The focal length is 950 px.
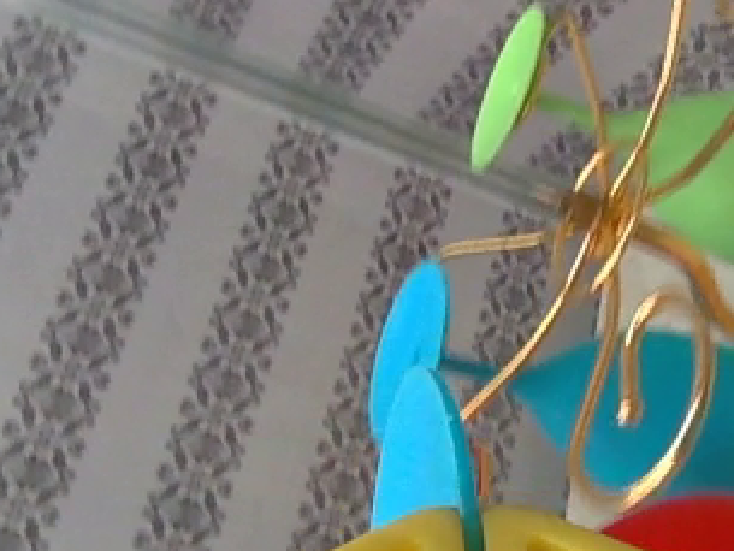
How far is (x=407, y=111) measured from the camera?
1001 mm

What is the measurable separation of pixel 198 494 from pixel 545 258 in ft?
1.461

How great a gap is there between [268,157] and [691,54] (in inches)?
17.14

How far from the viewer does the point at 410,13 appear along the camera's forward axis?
836 mm

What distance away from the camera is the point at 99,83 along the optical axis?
943mm

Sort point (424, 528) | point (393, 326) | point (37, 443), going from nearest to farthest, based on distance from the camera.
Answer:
point (424, 528) → point (393, 326) → point (37, 443)

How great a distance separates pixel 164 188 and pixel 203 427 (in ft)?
0.758

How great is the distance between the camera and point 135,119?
3.108ft

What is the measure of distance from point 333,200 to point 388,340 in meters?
0.597

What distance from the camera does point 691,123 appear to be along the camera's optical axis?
401 mm

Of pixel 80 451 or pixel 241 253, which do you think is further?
pixel 241 253

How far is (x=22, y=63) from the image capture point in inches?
36.33

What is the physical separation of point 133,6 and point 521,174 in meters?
0.442

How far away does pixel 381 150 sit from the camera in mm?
1023

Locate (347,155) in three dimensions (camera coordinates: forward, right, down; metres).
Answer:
(1.012, -0.019, -0.129)

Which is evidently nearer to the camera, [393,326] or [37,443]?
[393,326]

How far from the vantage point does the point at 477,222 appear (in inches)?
41.09

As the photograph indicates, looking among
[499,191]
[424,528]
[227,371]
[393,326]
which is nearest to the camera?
[424,528]

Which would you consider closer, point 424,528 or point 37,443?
point 424,528

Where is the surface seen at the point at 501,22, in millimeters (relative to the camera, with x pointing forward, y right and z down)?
(815, 119, -223)

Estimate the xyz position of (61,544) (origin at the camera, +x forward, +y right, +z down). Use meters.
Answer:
(0.843, -0.255, 0.225)

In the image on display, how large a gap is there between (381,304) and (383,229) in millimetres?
80

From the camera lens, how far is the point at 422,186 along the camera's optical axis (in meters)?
1.032
